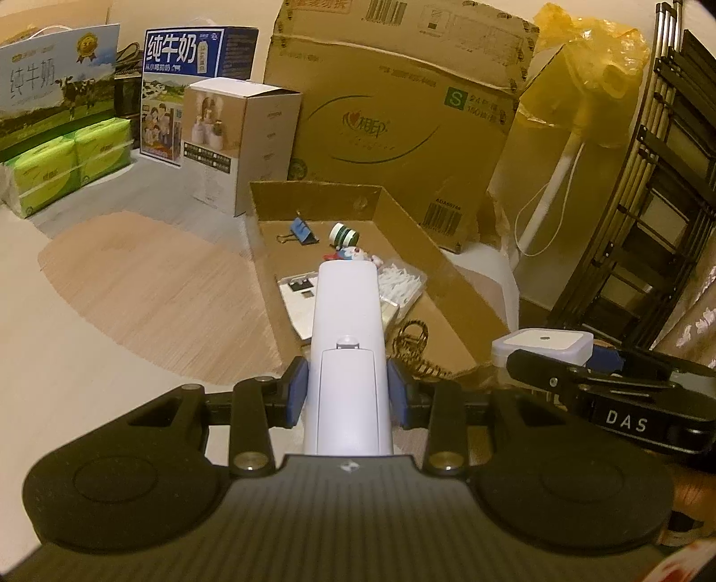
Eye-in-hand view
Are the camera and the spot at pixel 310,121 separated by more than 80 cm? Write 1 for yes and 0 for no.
0
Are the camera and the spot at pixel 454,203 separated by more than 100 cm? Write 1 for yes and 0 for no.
0
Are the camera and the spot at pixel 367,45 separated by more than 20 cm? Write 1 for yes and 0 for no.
1
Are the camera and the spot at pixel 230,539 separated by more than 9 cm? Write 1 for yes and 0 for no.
0
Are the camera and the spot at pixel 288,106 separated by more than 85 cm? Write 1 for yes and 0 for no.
0
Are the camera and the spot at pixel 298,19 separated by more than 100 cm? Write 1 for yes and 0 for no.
0
